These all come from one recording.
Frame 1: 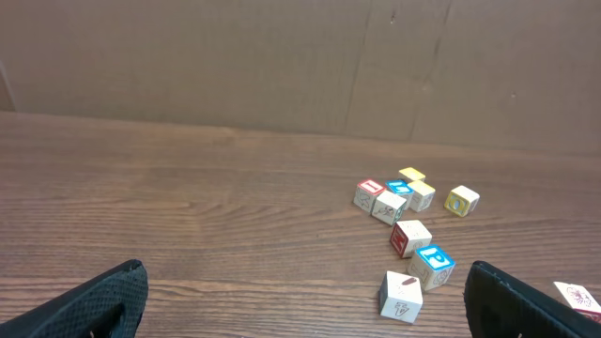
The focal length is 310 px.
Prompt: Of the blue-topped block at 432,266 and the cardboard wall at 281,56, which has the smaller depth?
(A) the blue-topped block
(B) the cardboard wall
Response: A

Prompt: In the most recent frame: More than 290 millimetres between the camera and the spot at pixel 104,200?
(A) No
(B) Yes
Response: B

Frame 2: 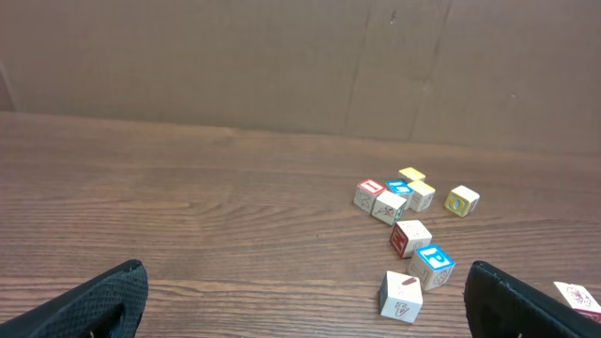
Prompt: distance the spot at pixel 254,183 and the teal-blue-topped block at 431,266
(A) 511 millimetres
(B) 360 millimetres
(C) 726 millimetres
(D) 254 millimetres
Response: D

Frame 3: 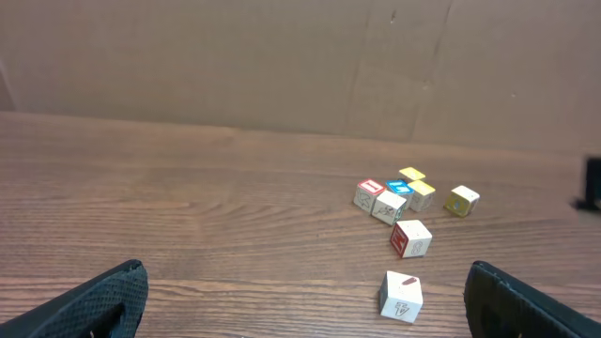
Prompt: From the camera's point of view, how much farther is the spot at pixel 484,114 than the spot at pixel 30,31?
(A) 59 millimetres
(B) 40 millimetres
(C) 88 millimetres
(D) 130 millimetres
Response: D

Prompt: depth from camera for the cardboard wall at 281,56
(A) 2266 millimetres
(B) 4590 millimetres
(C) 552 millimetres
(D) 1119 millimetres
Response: C

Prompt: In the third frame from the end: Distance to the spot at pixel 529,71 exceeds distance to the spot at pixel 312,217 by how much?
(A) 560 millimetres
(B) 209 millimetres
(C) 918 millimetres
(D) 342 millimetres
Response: B

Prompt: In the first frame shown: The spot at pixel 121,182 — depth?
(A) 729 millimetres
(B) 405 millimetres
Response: B

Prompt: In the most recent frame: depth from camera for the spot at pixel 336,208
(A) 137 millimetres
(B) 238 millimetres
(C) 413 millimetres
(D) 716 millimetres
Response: C

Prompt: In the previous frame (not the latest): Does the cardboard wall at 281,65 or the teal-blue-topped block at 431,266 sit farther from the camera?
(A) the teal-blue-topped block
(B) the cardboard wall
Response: B

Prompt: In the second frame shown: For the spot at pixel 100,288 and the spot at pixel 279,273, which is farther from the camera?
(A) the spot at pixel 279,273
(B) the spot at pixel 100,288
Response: A

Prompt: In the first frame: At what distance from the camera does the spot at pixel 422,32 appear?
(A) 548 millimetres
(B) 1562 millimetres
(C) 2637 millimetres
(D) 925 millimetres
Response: A

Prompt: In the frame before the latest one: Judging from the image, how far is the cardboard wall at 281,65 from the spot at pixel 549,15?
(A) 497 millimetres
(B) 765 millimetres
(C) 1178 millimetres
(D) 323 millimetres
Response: A

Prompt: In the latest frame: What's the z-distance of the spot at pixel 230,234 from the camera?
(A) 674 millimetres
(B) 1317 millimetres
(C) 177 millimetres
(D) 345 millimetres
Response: D

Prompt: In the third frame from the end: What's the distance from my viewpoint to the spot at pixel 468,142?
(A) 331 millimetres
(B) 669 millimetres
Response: B

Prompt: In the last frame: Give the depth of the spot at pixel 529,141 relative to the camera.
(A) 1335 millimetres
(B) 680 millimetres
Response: B

